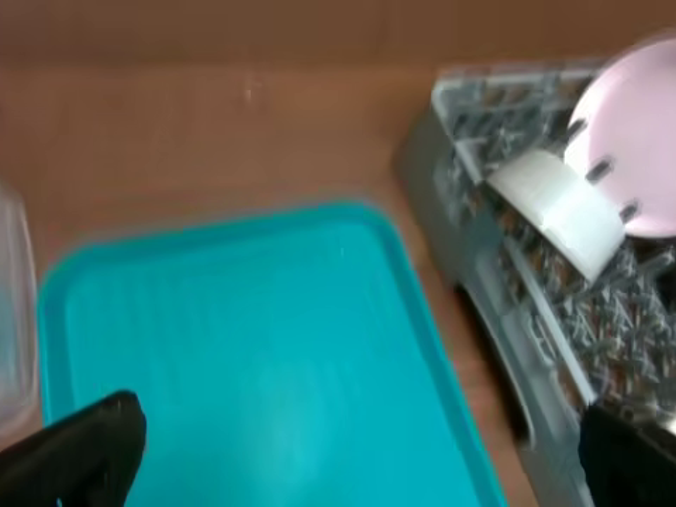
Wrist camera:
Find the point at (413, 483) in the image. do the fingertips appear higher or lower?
higher
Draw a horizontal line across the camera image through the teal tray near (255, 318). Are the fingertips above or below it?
below
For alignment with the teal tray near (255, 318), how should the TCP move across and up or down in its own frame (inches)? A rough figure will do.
4 inches to the left and 6 inches down
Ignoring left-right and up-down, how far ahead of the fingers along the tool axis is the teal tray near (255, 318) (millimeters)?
253 millimeters
